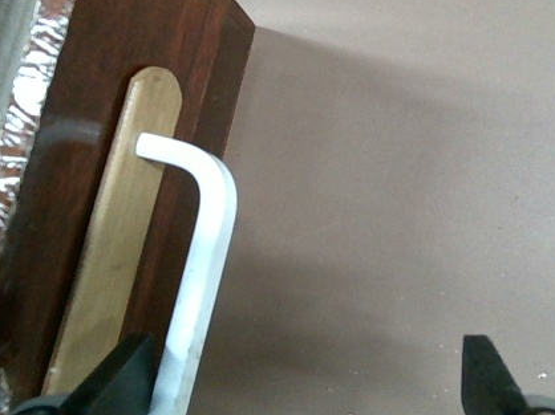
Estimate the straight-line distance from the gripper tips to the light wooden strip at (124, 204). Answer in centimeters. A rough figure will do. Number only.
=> 8
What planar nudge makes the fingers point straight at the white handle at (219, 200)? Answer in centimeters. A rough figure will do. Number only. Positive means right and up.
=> [-3, 5]
